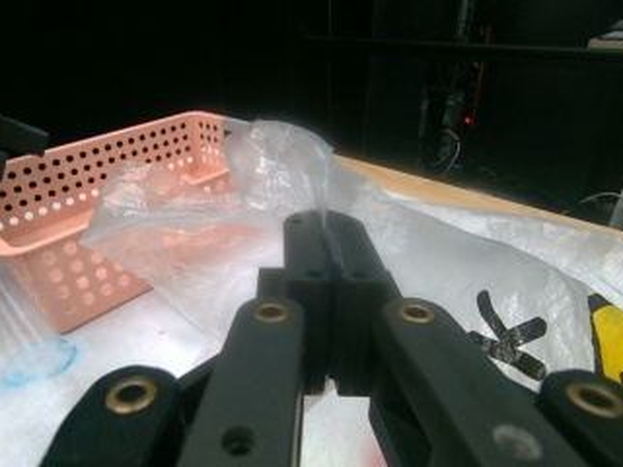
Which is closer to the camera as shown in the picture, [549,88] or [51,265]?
[51,265]

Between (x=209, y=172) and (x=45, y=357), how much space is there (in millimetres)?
329

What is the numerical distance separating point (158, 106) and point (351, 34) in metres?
0.687

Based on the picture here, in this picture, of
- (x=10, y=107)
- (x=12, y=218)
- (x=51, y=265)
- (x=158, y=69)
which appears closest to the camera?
(x=51, y=265)

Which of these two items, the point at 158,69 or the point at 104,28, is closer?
the point at 104,28

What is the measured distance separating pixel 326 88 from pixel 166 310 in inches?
51.06

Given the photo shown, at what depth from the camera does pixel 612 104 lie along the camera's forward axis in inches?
56.11

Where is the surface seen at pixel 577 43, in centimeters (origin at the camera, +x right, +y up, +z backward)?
(99.4, 71.3, -164.2)

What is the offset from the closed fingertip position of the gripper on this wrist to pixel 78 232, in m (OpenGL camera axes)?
(-0.164, 0.007, -0.173)

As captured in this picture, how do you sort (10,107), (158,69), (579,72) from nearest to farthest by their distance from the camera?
(10,107) < (158,69) < (579,72)

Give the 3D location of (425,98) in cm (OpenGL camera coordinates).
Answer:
(47.8, 57.3, -182.1)

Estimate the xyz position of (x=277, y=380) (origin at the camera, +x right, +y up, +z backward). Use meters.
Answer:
(-0.005, -0.020, -0.057)

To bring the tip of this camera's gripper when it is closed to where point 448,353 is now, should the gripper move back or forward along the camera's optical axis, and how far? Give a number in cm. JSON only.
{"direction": "back", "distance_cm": 4.9}

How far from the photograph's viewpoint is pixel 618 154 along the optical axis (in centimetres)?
144.2

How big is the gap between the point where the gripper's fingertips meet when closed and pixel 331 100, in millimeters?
1470

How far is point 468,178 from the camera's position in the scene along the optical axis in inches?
74.07

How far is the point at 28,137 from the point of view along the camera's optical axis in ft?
1.180

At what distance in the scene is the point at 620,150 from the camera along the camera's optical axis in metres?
1.435

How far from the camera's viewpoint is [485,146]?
1.902 m

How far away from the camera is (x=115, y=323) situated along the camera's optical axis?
320mm

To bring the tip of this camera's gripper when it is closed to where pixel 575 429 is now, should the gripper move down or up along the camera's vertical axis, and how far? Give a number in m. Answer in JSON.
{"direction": "down", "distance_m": 0.018}

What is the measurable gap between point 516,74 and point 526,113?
0.524 ft

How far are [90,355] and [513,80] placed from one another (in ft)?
6.112

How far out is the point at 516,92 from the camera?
5.648 ft

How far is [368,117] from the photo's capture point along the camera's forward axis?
1.497m

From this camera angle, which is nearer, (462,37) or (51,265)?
(51,265)

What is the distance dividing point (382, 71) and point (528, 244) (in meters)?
1.272
